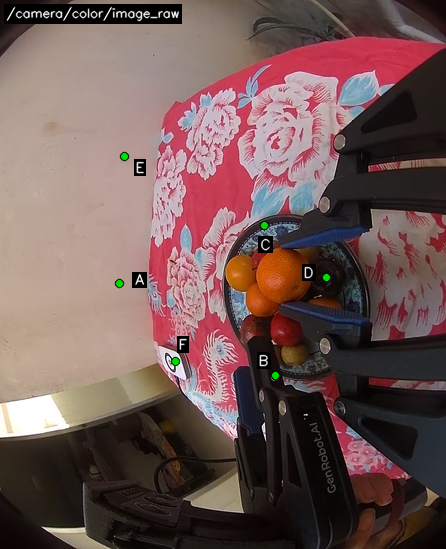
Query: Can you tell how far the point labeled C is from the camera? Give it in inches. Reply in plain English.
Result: The picture puts the point labeled C at a depth of 7.1 inches.
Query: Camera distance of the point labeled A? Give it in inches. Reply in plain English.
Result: The distance between the lens and the point labeled A is 14.4 inches.
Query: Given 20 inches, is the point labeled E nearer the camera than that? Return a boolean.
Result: true
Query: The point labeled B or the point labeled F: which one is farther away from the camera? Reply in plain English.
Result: From the camera's viewpoint, the farther of the point labeled B and the point labeled F is the point labeled F.
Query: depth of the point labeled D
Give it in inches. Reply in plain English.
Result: In this image, the depth of the point labeled D is roughly 5.1 inches.
